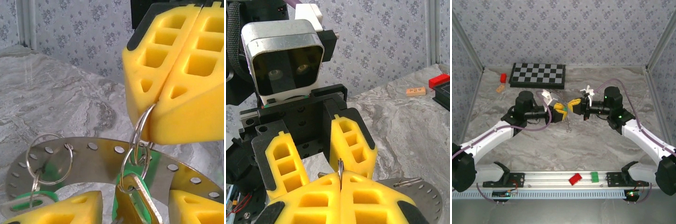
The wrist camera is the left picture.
jaw tip to the green-headed key seen at <137, 209> distance: 0.9 centimetres
